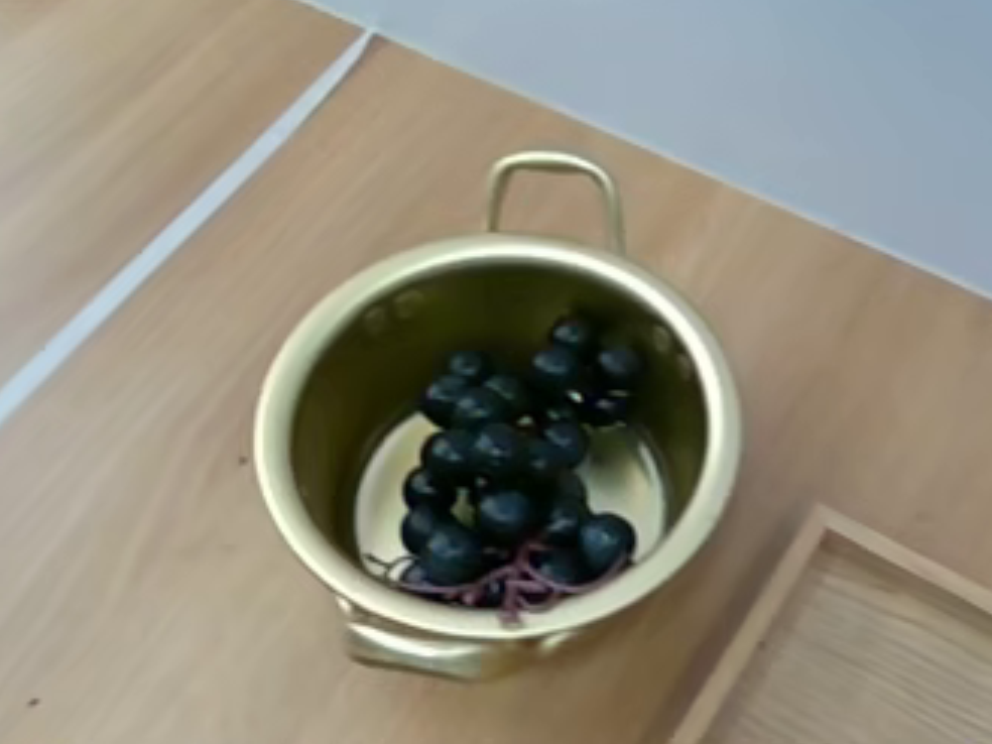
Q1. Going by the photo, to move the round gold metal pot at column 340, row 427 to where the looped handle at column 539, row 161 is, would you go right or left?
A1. right

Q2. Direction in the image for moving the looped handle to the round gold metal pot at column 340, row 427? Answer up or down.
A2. down

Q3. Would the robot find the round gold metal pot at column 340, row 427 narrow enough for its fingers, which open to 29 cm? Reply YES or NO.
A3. YES

